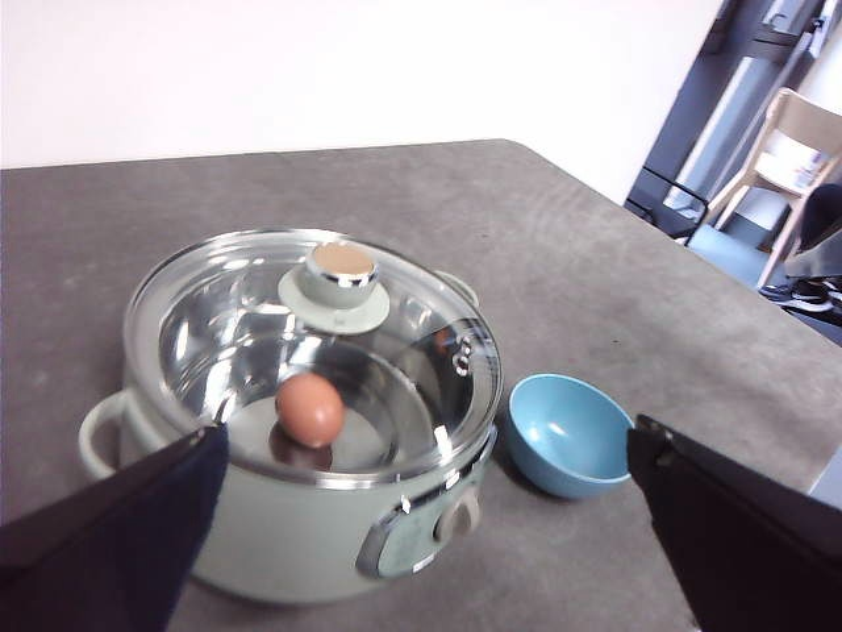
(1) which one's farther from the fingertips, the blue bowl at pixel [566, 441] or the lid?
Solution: the blue bowl
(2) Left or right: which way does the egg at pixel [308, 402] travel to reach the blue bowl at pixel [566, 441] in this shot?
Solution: right
